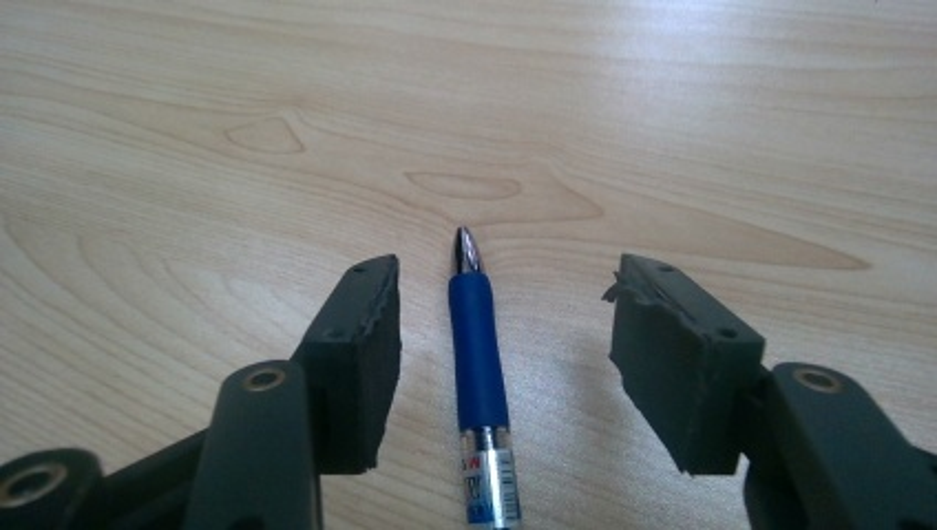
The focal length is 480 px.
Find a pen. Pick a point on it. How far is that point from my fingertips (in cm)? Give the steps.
Where the fingertips would meet: at (505, 292), depth ≈ 11.2 cm
Pen: at (493, 502), depth ≈ 10.3 cm
Forward = object depth − fingertip depth = 10.3 − 11.2 = -0.9 cm
Right of the fingertips ≈ -0.3 cm
Down from the fingertips ≈ 4.5 cm
Straight-line distance = √(forward² + right² + down²) = √((-0.9)² + (-0.3)² + 4.5²) = 4.6 cm
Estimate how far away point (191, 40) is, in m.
0.193
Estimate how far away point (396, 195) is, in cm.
15.1
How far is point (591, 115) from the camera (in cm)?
16.1
